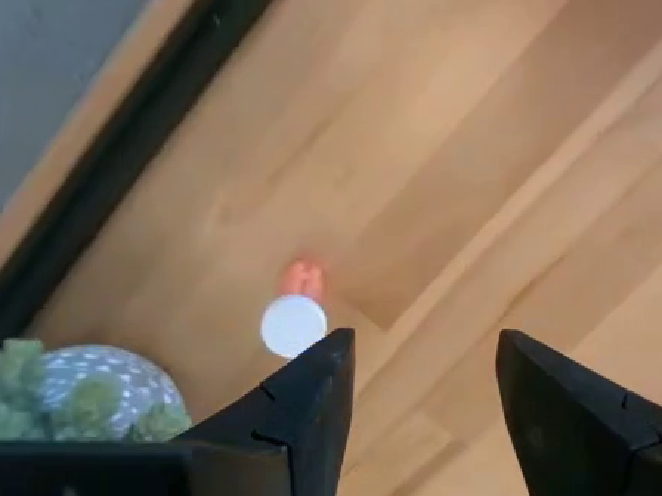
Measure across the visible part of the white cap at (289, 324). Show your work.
Physical span ≈ 2.7 cm
Edge pixels: (264, 343), (318, 304)
Span in the image = √((318 - 264)² + (343 - 304)²) = 67 px
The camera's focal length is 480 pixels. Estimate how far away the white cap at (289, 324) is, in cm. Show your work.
Distance from the camera = focal length × physical span / span in the image = 480 × 2.7 / 67 = 19.3 cm
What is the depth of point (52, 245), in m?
0.22
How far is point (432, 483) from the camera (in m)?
0.29
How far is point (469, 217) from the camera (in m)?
0.25
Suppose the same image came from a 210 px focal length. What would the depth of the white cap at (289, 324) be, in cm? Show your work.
Distance from the camera = focal length × physical span / span in the image = 210 × 2.7 / 67 = 8.5 cm
